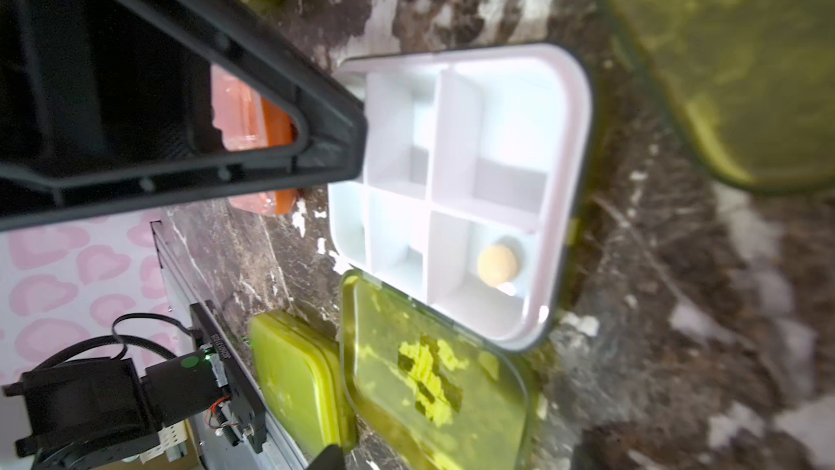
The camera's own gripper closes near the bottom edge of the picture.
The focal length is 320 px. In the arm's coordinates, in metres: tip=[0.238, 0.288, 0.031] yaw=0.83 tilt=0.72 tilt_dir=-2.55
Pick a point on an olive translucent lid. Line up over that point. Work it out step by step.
Olive translucent lid: pixel (444, 396)
Where the gripper would land: (502, 416)
Gap right in the image ≈ -0.028 m
Gap up in the image ≈ -0.005 m (as if seen from straight overhead; perspective puts the point's pixel above the landing spot)
Image right, in the arm's axes = (cos(yaw), sin(yaw)) = (cos(0.83), sin(0.83)) = (0.675, 0.738)
Image up, in the arm's axes = (-sin(yaw), cos(yaw)) = (-0.738, 0.675)
Move = gap right × image right + gap up × image up = -0.028 × (0.675, 0.738) + (-0.005) × (-0.738, 0.675) = (-0.015, -0.024) m
Goal = tip + move = (0.238, 0.288) + (-0.015, -0.024) = (0.223, 0.264) m
Length of the move = √((-0.015)² + (-0.024)²) = 0.028 m
Lined up before moving (within 0.02 m)? 0.028 ≥ 0.02, so no
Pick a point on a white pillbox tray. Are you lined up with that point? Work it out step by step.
White pillbox tray: pixel (479, 119)
Where the gripper would land: (502, 416)
Gap right in the image ≈ -0.007 m
Gap up in the image ≈ 0.088 m
Image right, in the arm's axes = (cos(yaw), sin(yaw)) = (cos(0.83), sin(0.83)) = (0.675, 0.738)
Image up, in the arm's axes = (-sin(yaw), cos(yaw)) = (-0.738, 0.675)
Move = gap right × image right + gap up × image up = -0.007 × (0.675, 0.738) + 0.088 × (-0.738, 0.675) = (-0.070, 0.054) m
Goal = tip + move = (0.238, 0.288) + (-0.070, 0.054) = (0.168, 0.342) m
Length of the move = √((-0.070)² + 0.054²) = 0.088 m
Lined up (within 0.02 m)? 0.088 ≥ 0.02, so no
